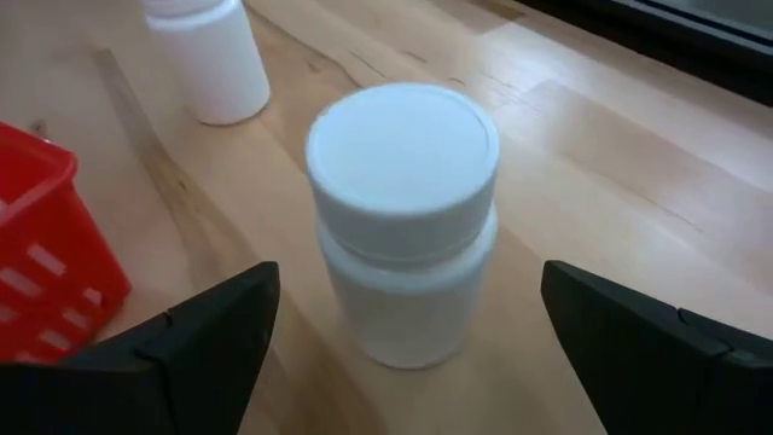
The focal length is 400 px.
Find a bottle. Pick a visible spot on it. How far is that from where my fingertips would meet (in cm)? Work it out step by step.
Where the fingertips would meet: pixel (422, 283), depth ≈ 10.9 cm
Bottle: pixel (199, 28), depth ≈ 15.5 cm
Forward = object depth - fingertip depth = 15.5 - 10.9 = 4.6 cm
Right of the fingertips ≈ -8.4 cm
Down from the fingertips ≈ -9.3 cm
Total distance = √(forward² + right² + down²) = √(4.6² + (-8.4)² + (-9.3)²) = 13.3 cm
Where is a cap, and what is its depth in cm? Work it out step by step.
Pixel: (404, 140)
Edges: (308, 172), (494, 172)
Size in pixels = 494 - 308 = 186 px
Physical size ≈ 3.1 cm
Depth = focal length × physical size / size in pixels = 400 × 3.1 / 186 = 6.7 cm
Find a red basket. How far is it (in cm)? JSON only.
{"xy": [63, 278], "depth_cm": 10.5}
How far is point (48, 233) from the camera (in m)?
0.094
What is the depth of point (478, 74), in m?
0.205
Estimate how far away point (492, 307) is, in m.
0.124
